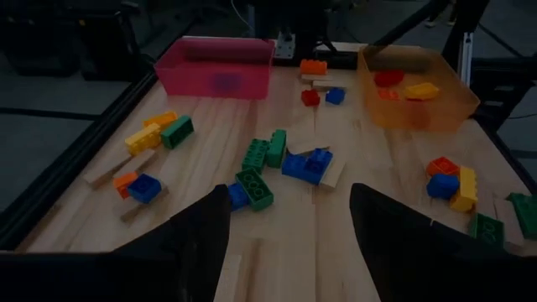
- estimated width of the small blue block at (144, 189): 3.6 cm.
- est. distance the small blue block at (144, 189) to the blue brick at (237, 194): 13.0 cm.
